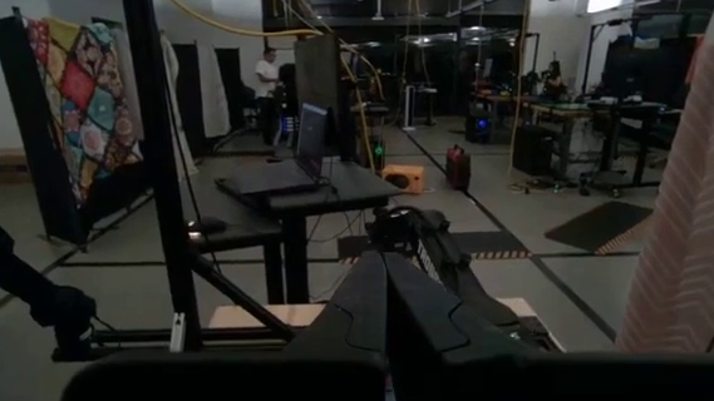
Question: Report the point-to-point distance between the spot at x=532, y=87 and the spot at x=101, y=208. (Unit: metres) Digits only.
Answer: 5.26

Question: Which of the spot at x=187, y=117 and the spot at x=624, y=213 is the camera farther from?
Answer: spot at x=187, y=117

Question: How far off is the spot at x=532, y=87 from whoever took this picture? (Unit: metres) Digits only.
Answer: 5.53

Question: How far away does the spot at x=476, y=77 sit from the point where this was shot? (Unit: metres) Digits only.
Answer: 6.06

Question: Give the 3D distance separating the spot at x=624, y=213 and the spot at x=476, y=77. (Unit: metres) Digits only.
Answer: 3.05

